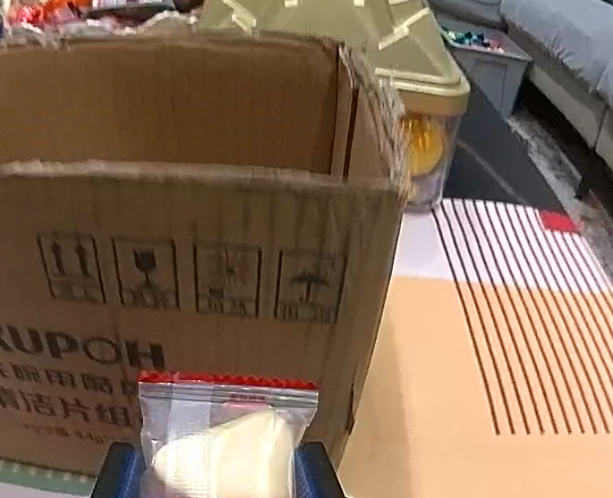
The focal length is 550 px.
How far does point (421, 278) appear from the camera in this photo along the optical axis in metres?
0.354

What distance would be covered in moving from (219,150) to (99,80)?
2.81 inches

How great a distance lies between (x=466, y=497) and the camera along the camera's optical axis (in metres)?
0.231

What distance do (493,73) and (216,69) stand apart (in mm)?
1559

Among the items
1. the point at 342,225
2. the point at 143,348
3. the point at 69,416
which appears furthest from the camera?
the point at 69,416

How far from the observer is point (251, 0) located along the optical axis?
35.8 centimetres

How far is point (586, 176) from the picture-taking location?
130.1cm

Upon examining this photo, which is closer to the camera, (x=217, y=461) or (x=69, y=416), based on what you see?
(x=217, y=461)

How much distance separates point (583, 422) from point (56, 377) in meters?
0.268

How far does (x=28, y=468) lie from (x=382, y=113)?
0.213 meters

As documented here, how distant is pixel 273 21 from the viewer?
0.351m

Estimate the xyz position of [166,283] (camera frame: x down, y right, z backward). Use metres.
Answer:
(0.009, -0.038, -0.144)

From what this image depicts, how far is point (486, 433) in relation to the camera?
0.859ft

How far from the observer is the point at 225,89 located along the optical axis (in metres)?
0.261

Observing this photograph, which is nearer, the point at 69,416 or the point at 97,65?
the point at 69,416

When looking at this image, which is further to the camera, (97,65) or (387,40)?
(387,40)

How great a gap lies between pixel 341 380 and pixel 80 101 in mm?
197

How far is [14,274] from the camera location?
0.143 meters

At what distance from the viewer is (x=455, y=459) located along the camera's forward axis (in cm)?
24.8

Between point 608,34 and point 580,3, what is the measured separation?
46.1 centimetres

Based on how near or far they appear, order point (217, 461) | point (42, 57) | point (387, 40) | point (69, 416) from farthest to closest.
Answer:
point (387, 40)
point (42, 57)
point (69, 416)
point (217, 461)

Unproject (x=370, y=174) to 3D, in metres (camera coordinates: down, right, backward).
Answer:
(-0.025, 0.022, -0.181)

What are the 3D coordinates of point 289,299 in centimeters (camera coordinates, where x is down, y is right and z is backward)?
(1.3, -0.4, -14.7)
